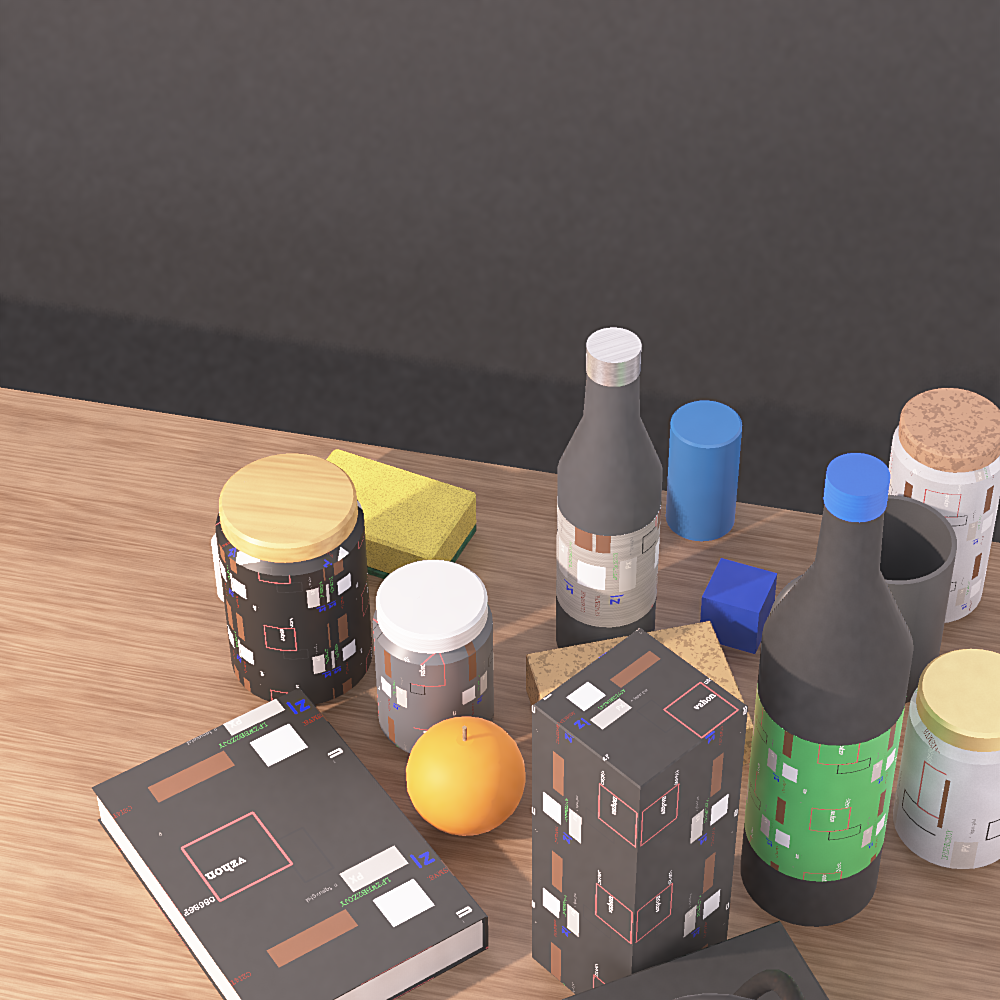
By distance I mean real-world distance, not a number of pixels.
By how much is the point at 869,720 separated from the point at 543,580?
0.350 metres

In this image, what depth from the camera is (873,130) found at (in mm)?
1759

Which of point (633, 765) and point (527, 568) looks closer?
point (633, 765)

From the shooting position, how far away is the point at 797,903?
1.334 m

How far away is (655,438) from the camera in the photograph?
2.007 meters

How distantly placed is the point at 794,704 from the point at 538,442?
82.9 centimetres

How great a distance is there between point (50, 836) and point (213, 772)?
0.100 meters

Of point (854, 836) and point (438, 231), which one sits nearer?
point (854, 836)

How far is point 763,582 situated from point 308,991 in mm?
388

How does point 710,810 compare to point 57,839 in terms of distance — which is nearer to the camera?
point 710,810

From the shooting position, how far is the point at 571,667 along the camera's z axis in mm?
1442

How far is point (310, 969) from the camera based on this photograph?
4.242 feet

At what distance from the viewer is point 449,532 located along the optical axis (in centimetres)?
152.6

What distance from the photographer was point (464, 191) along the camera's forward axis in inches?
74.07

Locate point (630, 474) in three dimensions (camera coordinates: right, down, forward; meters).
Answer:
(0.073, -0.014, 1.382)

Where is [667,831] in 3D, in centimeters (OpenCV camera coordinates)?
(8.1, 16.1, 119.8)

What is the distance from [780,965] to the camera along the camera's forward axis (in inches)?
49.21
